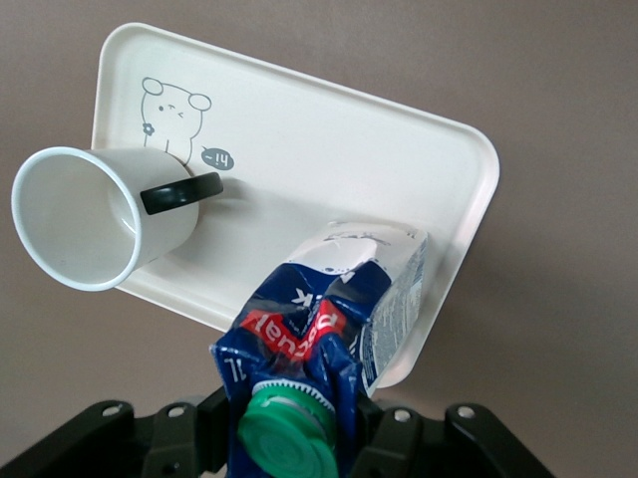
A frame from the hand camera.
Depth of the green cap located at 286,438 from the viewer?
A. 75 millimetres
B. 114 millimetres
B
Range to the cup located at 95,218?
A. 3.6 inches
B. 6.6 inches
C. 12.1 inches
C
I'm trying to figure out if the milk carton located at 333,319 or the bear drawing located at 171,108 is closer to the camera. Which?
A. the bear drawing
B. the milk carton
B
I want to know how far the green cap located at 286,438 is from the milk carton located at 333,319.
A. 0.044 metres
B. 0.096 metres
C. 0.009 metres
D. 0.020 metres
A
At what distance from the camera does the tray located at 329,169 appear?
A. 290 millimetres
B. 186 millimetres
A
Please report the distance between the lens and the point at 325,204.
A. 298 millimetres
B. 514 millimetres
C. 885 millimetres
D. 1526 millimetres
A
